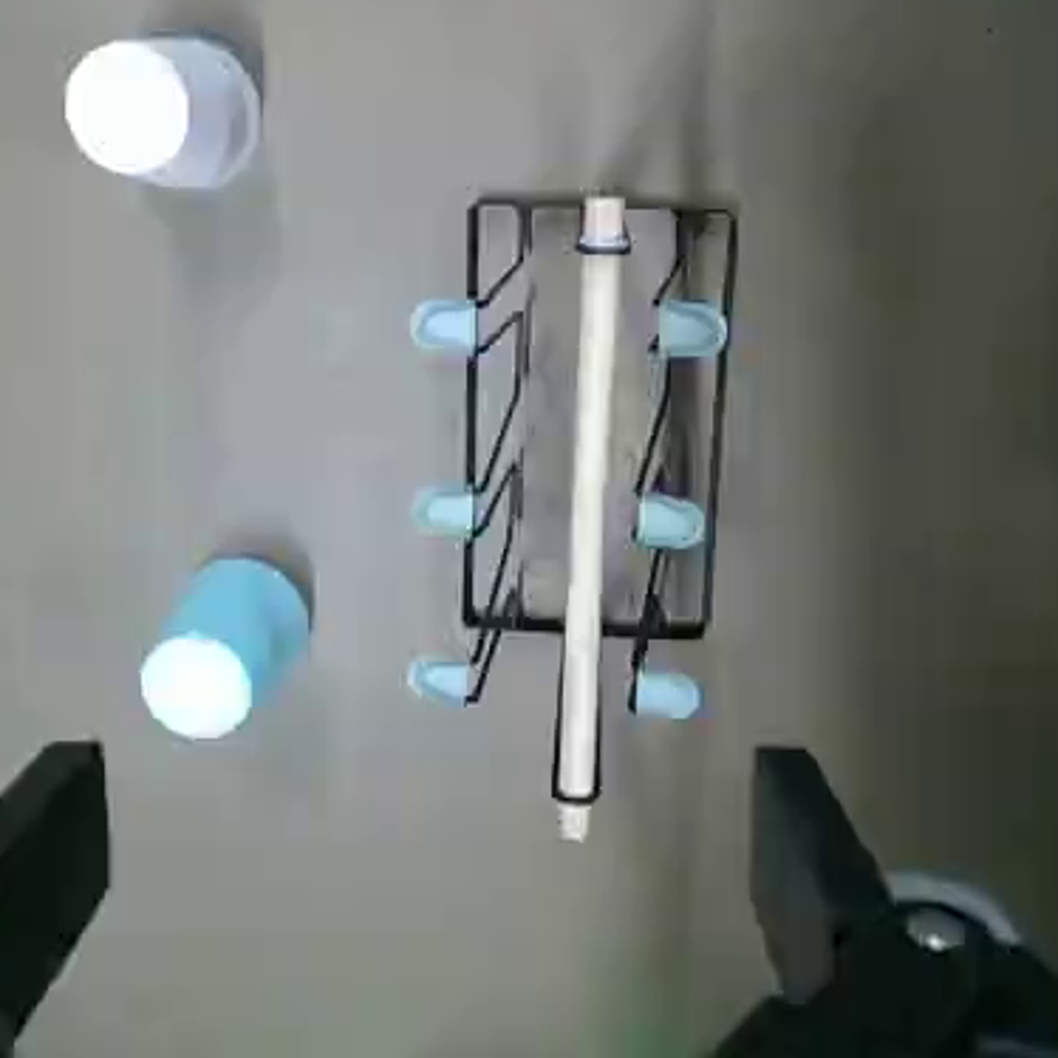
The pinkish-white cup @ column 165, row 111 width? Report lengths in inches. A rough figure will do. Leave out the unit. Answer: 3
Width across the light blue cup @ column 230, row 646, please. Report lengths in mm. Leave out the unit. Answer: 62
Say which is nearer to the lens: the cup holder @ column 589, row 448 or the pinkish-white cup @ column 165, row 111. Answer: cup holder
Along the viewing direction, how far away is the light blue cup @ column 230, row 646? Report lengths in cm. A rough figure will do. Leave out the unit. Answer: 53
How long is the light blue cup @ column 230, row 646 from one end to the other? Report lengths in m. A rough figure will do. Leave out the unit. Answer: 0.10
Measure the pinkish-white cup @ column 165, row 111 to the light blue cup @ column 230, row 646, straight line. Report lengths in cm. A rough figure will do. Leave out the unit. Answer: 25
